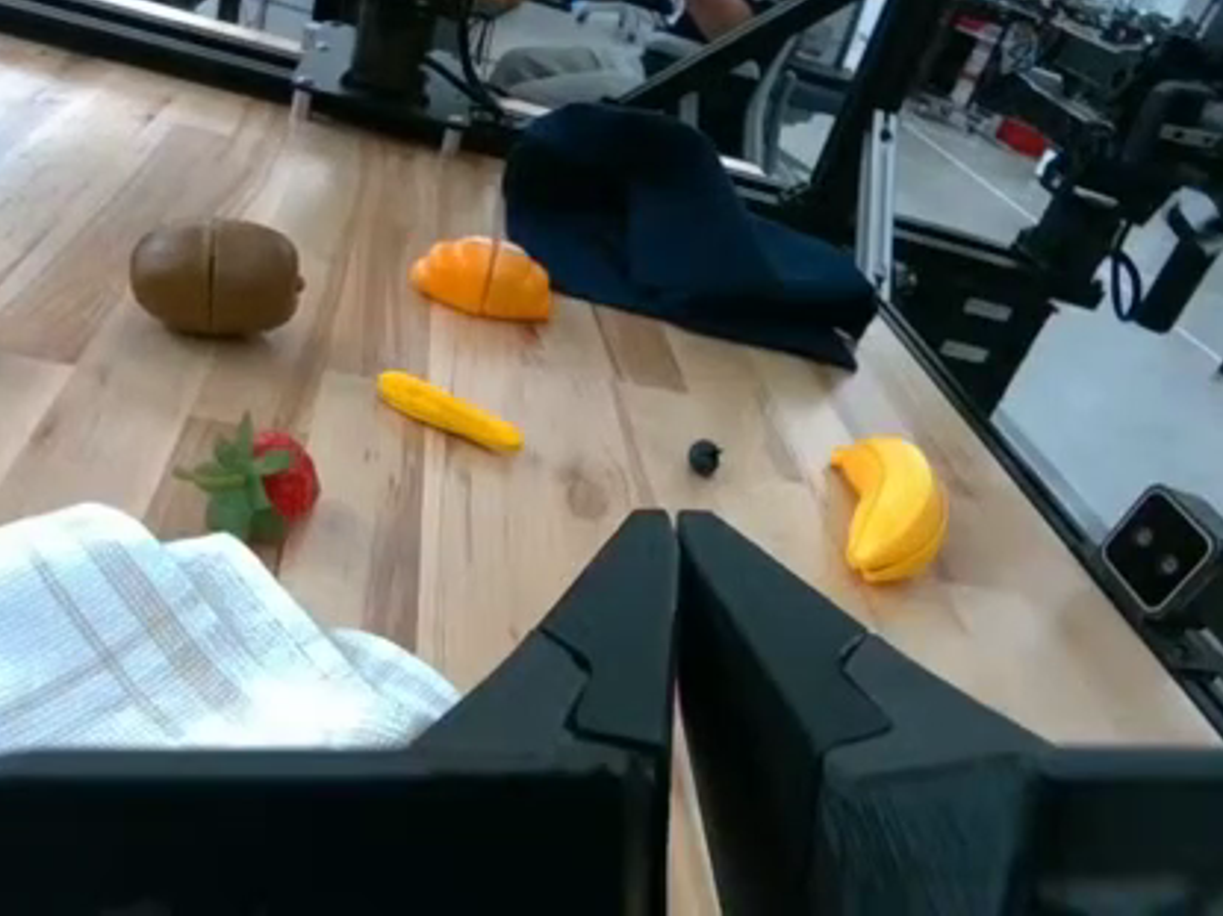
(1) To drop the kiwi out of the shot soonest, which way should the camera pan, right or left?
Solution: Right
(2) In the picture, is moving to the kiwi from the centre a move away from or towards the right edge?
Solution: Away from
